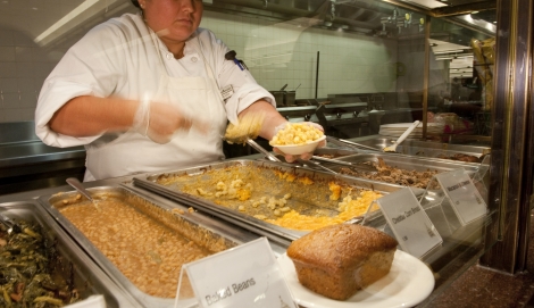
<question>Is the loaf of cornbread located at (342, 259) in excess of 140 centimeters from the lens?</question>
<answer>No</answer>
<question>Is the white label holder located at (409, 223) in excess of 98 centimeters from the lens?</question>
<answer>No</answer>
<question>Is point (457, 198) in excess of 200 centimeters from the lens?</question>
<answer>No</answer>
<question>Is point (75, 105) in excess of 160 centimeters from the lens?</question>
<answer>No</answer>
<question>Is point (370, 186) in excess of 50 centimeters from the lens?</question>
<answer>Yes</answer>
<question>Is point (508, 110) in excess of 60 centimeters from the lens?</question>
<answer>Yes</answer>
